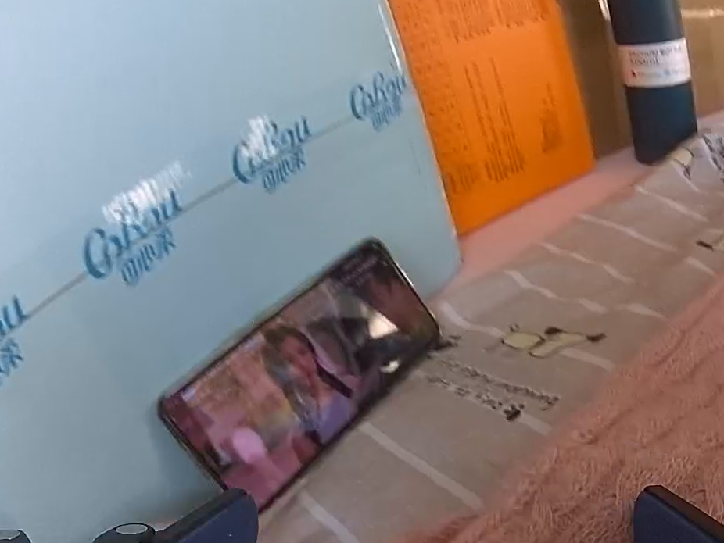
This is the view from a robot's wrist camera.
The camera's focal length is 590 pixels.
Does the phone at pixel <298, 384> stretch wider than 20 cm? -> No.
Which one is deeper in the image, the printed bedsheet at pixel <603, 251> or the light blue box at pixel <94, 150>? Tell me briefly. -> The printed bedsheet, it's more distant.
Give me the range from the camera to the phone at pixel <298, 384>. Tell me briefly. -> The phone at pixel <298, 384> sits about 29 cm away.
